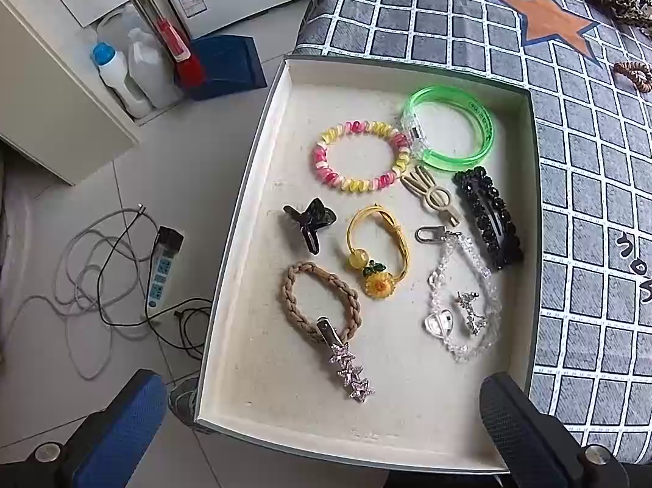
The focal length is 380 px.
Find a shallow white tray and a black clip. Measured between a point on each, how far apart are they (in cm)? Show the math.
Shallow white tray: at (271, 389), depth ≈ 25.2 cm
Black clip: at (318, 216), depth ≈ 25.9 cm
Difference in the image plane ≈ 12.5 cm
Depth difference = 25.9 - 25.2 = 0.7 cm
Total distance = √(difference in the image plane² + depth difference²) = √(12.5² + 0.7²) = 12.5 cm
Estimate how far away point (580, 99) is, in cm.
28.6
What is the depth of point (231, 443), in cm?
74.9
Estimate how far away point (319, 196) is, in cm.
28.0
